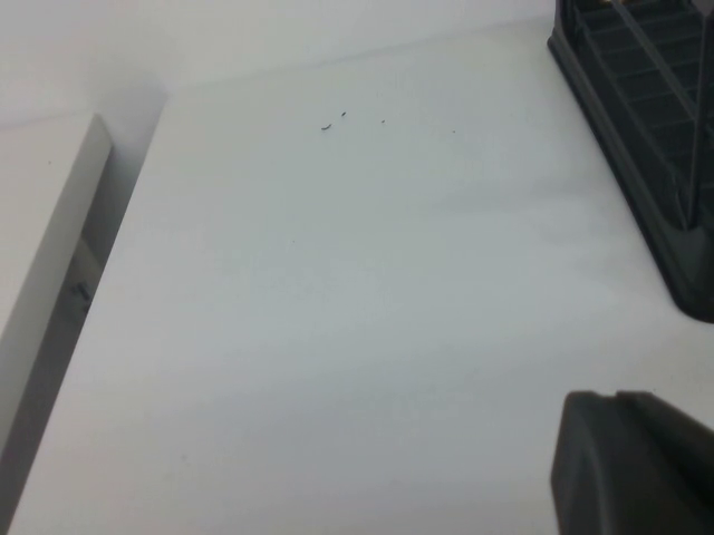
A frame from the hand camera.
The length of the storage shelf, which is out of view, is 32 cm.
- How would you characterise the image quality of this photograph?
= The image is somewhat soft and hazy, with pale, diffuse lighting.
- Figure out whether the point at [135, 69] or the white ledge at pixel [45, 234] is nearer the camera.
= white ledge at pixel [45, 234]
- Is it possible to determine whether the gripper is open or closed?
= No, it cannot be determined.
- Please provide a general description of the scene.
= A largely bare, pale surface fills most of the view, with a few tiny dark specks or marks near its far side. A black rack-like object with bars stands at the upper right, and a dark, blurred shape protrudes into the lower right corner. A raised white edge with a shaded side runs along the left.
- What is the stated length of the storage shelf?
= 32 cm
